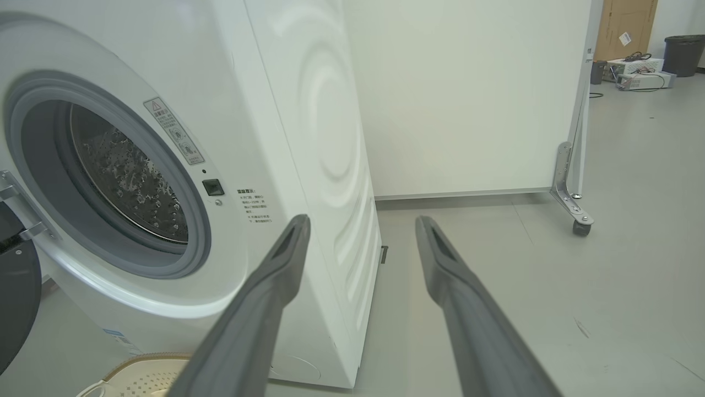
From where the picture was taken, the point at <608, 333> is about 50.5 cm away.
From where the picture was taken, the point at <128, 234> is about 49.4 cm away.
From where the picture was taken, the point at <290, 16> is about 33.0 cm away.
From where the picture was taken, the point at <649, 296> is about 54.7 cm away.
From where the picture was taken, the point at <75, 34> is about 24.6 cm away.
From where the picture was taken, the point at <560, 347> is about 50.6 cm away.
